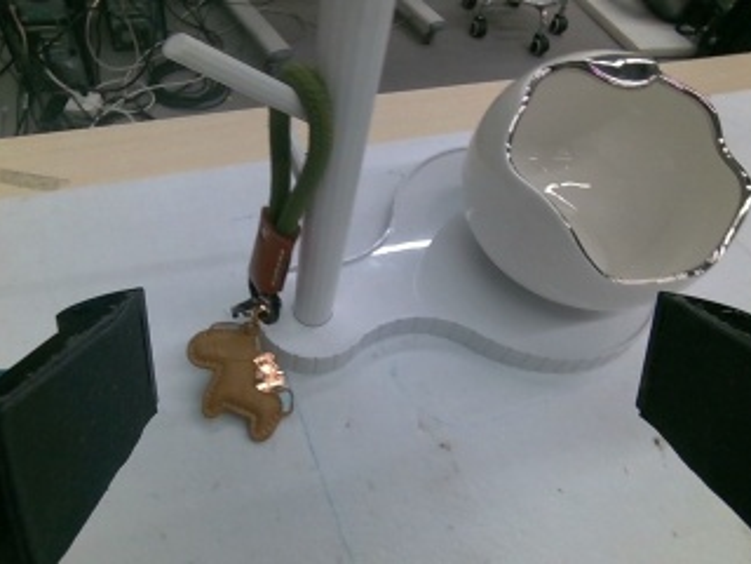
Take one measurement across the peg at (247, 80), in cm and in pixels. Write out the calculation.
Real size: about 4.2 cm
Endpoints: (165, 40), (302, 108)
Size in pixels = sqrt((302 - 165)^2 + (108 - 40)^2) = 153 px
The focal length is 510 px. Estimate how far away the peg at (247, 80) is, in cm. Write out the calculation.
Distance from the camera = focal length * real size / size in pixels = 510 * 4.2 / 153 = 14.0 cm
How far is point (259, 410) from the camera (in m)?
0.235
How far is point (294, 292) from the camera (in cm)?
26.6
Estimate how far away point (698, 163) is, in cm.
26.8
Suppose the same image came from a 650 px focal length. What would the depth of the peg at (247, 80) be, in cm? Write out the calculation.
Distance from the camera = focal length * real size / size in pixels = 650 * 4.2 / 153 = 17.8 cm
